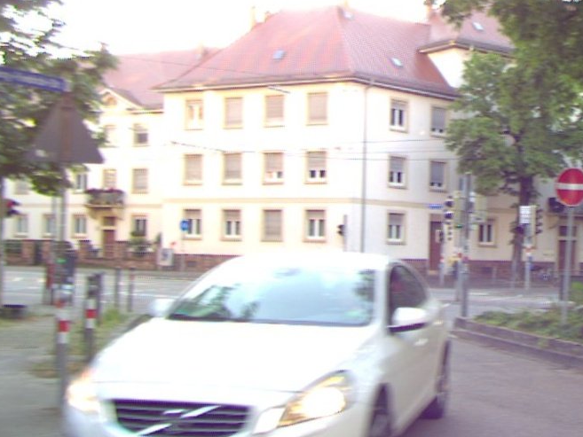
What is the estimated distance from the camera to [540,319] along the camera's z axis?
45.6 ft

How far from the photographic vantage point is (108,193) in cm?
6206

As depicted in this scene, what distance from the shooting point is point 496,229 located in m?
51.8

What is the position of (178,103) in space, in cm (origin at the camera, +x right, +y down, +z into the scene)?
(-617, -631, 5208)

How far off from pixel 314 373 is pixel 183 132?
47.6 meters

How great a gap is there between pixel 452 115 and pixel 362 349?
4042 cm

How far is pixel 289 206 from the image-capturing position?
157 ft

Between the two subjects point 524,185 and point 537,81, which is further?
point 524,185

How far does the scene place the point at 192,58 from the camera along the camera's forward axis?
52938 mm

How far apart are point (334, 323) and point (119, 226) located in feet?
190

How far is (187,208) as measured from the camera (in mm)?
51836

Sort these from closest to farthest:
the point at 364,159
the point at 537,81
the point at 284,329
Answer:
the point at 284,329 < the point at 537,81 < the point at 364,159

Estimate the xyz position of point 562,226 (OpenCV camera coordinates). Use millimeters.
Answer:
(17498, 442, 54604)

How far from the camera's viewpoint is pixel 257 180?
49143 millimetres

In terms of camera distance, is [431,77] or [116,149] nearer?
[431,77]

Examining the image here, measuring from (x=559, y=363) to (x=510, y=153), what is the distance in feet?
115

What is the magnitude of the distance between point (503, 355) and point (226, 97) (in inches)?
1572

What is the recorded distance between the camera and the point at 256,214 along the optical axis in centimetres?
4909

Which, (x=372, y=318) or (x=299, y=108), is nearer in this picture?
(x=372, y=318)

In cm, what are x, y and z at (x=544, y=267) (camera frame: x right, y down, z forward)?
(1416, 258, 4741)

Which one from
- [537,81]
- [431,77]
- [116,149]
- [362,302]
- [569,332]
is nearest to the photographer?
[362,302]

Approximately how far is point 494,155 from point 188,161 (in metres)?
18.1

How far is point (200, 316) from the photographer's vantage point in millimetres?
5888
